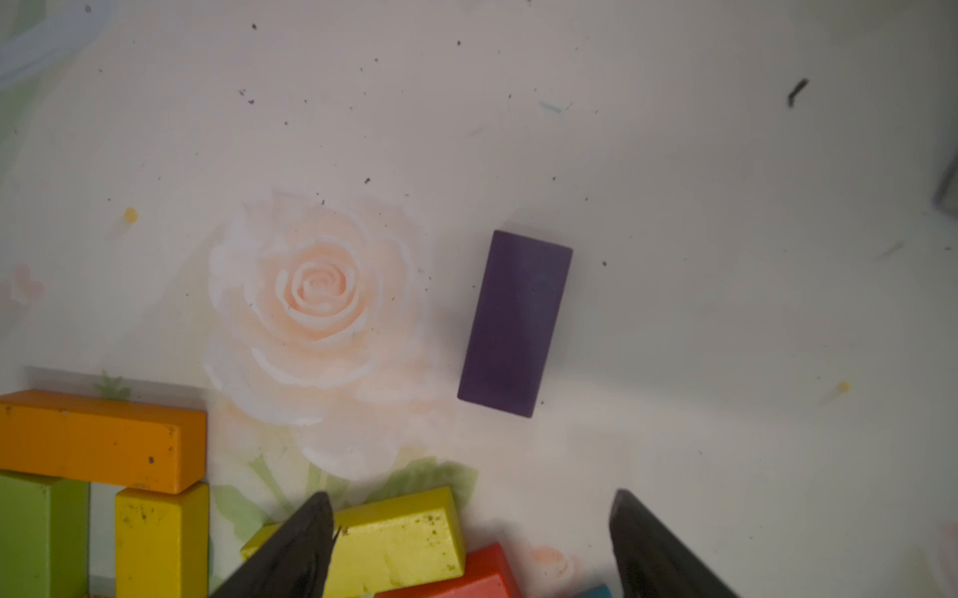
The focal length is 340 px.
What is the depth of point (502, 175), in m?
0.14
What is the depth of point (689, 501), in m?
0.14
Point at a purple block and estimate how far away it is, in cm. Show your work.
Position in the image: (516, 324)
Edge pixels: (494, 408), (534, 239)
Apparent size = sqrt((534 - 494)**2 + (408 - 239)**2) = 174 px
True size ~ 6.2 cm
Distance = focal length * true size / apparent size = 340 * 6.2 / 174 = 12.1 cm
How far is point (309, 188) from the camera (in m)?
0.14
